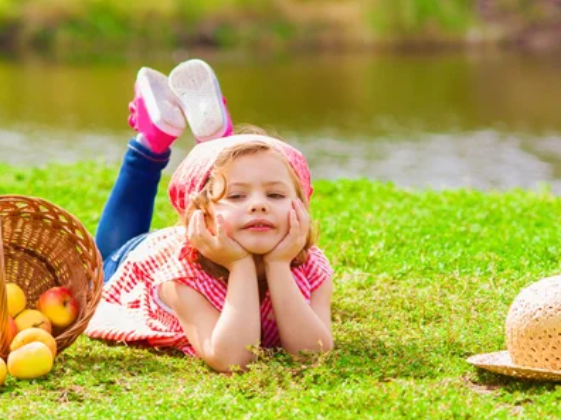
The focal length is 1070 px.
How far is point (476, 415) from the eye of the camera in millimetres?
4812

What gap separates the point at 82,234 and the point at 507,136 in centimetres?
1509

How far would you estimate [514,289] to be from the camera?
7.08m

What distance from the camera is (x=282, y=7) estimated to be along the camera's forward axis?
124 feet

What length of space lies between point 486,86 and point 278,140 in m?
21.5

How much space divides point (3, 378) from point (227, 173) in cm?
158

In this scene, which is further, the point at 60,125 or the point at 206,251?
the point at 60,125

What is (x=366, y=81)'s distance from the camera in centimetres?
2817

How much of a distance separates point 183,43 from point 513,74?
11244 mm

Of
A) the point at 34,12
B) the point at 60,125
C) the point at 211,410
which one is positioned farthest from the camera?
the point at 34,12

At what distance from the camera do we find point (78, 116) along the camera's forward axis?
2261cm

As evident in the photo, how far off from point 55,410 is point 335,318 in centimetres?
215

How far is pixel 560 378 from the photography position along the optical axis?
5180mm

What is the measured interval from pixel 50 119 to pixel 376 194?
1341cm

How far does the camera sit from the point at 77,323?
19.0 feet

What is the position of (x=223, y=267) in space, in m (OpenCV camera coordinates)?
(-0.32, 0.32, 5.95)

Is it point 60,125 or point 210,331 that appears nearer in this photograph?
point 210,331

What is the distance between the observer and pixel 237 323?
555cm

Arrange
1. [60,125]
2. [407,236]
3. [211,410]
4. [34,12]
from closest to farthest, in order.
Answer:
[211,410] < [407,236] < [60,125] < [34,12]

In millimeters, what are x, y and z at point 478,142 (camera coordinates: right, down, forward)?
(3609, -1242, 19665)

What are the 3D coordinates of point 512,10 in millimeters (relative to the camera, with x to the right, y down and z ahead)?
(8352, -7205, 38871)

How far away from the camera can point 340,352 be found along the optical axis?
581cm

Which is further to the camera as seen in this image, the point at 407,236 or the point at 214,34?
the point at 214,34
